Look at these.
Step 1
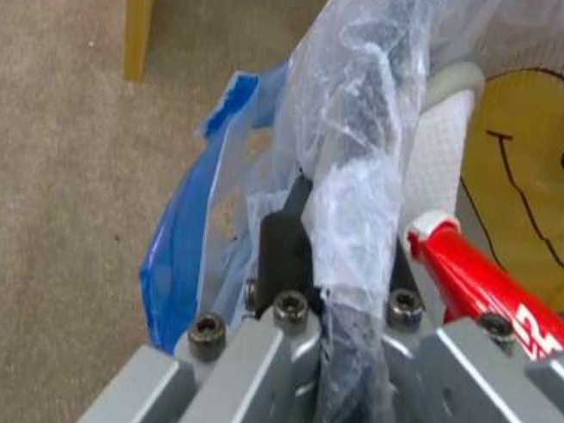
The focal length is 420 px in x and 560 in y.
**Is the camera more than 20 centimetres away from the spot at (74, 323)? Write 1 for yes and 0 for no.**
1

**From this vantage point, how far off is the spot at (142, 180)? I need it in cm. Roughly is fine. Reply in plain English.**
The range from the camera to the spot at (142, 180) is 53 centimetres.

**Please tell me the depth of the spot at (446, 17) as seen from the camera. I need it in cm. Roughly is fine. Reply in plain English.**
The spot at (446, 17) lies at roughly 14 centimetres from the camera.

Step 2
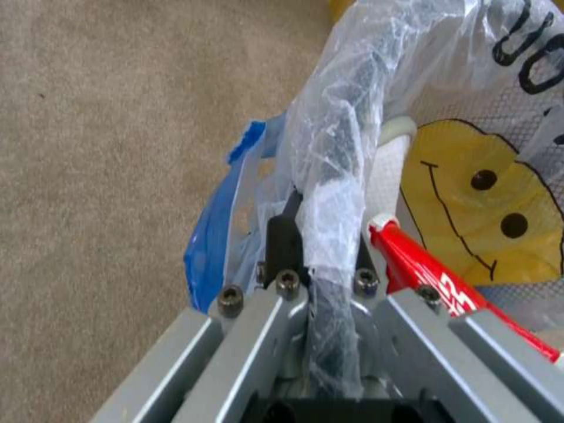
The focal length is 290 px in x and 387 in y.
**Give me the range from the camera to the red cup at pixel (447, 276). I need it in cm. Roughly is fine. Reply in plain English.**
The estimated depth of the red cup at pixel (447, 276) from the camera is 13 centimetres.

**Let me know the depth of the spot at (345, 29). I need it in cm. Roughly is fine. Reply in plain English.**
From the look of it, the spot at (345, 29) is 13 centimetres from the camera.

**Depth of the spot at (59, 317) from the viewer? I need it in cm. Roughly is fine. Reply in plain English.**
Along the camera's viewing axis, the spot at (59, 317) is 32 centimetres out.

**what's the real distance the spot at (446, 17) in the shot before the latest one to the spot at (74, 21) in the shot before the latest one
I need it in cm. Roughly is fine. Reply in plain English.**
The straight-line distance between the spot at (446, 17) in the shot before the latest one and the spot at (74, 21) in the shot before the latest one is 63 centimetres.

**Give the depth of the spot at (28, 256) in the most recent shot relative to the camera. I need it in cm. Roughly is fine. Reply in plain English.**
The picture puts the spot at (28, 256) in the most recent shot at a depth of 33 centimetres.

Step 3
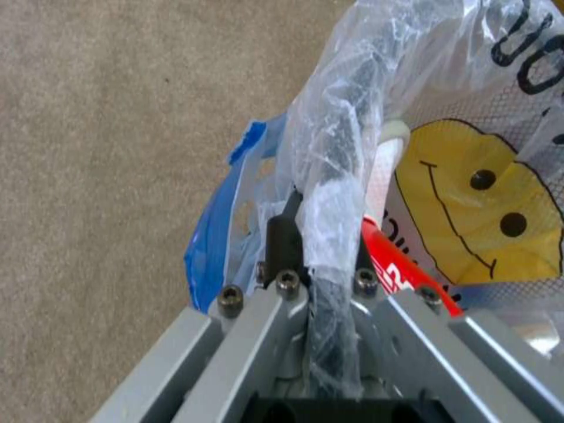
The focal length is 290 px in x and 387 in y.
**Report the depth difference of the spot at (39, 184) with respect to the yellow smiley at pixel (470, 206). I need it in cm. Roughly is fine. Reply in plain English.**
Relative to the camera, the spot at (39, 184) is deeper than the yellow smiley at pixel (470, 206) by 15 centimetres.

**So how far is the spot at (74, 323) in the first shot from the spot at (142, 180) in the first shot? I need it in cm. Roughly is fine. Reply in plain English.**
The real-world distance between the spot at (74, 323) in the first shot and the spot at (142, 180) in the first shot is approximately 16 centimetres.

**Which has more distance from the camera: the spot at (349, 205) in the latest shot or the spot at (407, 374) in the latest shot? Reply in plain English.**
Between the spot at (407, 374) in the latest shot and the spot at (349, 205) in the latest shot, the more distant from the lens is the spot at (349, 205) in the latest shot.

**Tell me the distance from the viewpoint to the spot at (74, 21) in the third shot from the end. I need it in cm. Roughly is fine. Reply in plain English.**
The picture puts the spot at (74, 21) in the third shot from the end at a depth of 63 centimetres.

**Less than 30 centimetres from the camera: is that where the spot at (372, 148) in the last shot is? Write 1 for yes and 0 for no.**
1

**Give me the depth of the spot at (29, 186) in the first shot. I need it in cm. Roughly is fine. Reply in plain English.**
The estimated depth of the spot at (29, 186) in the first shot from the camera is 48 centimetres.

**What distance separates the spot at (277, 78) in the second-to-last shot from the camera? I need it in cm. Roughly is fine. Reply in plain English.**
The range from the camera to the spot at (277, 78) in the second-to-last shot is 62 centimetres.

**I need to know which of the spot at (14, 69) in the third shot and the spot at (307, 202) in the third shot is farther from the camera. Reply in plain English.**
Of the spot at (14, 69) in the third shot and the spot at (307, 202) in the third shot, the more remote from the camera is the spot at (14, 69) in the third shot.

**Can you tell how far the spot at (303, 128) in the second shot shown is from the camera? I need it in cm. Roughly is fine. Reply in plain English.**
The distance between the camera and the spot at (303, 128) in the second shot shown comes out to 13 centimetres.

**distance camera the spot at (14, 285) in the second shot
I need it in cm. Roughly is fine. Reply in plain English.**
The camera sees the spot at (14, 285) in the second shot at a depth of 31 centimetres.

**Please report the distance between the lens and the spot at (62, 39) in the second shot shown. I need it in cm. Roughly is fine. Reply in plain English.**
The spot at (62, 39) in the second shot shown lies at roughly 45 centimetres from the camera.

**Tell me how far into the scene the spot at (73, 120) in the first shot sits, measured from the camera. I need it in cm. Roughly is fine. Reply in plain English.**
The camera is separated from the spot at (73, 120) in the first shot by 54 centimetres.

